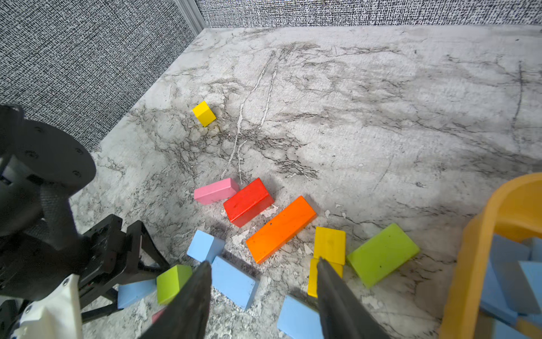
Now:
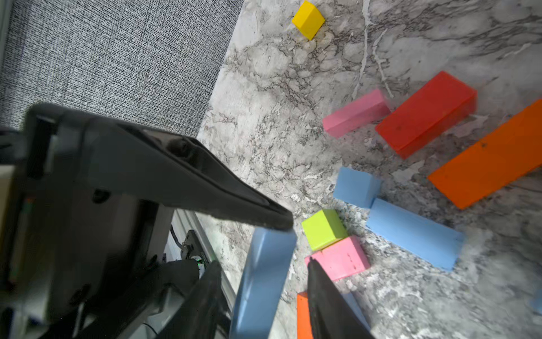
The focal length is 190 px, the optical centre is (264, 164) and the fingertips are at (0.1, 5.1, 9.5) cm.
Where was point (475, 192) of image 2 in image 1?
[264, 252]
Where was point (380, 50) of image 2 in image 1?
[241, 152]
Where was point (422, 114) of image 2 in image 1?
[246, 200]
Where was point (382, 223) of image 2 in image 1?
[216, 276]
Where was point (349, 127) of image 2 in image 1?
[212, 199]
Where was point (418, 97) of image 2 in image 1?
[247, 188]
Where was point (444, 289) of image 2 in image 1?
[244, 324]
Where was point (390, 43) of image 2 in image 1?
[246, 149]
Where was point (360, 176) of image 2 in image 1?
[207, 238]
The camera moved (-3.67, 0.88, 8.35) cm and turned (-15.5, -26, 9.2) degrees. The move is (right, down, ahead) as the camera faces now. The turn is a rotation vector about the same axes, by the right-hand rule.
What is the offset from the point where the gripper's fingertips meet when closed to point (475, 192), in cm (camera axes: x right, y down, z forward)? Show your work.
Match in image 1: (264, 252)
Lens distortion: small
Corrected for the turn = (264, 252) rotated by (15.5, 26, -9.2) degrees = (364, 193)
Disparity in x = 364 - 475 = -111 px
Pixels from centre = 364 - 264 = 100 px
Depth = (focal length · move right - pixels from centre · move ahead) / disparity = (190 · (-3.67) - 100 · 8.35) / (-111) = (-697.3 - 835) / (-111) = -1532.3 / (-111) = 13.8 cm
Right of the camera ≈ 15.4 cm
Down from the camera ≈ 1.9 cm
From the fingertips = (right, down, depth) - fingertips = (15.4, 1.9, 13.8) - (0.1, 5.1, 9.5) = (15.3, -3.2, 4.3) cm
Would the fingertips close on that exact spot? no
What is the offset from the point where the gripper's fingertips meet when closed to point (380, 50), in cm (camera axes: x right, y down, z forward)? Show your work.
Match in image 1: (241, 152)
Lens distortion: small
Corrected for the turn = (241, 152) rotated by (15.5, 26, -9.2) degrees = (325, 92)
Disparity in x = 325 - 380 = -55 px
Pixels from centre = 325 - 264 = 61 px
Depth = (focal length · move right - pixels from centre · move ahead) / disparity = (190 · (-3.67) - 61 · 8.35) / (-55) = (-697.3 - 509.35) / (-55) = -1206.65 / (-55) = 21.9 cm
Right of the camera ≈ 13.5 cm
Down from the camera ≈ -12.2 cm
From the fingertips = (right, down, depth) - fingertips = (13.5, -12.2, 21.9) - (0.1, 5.1, 9.5) = (13.4, -17.3, 12.4) cm
Would the fingertips close on that exact spot? no
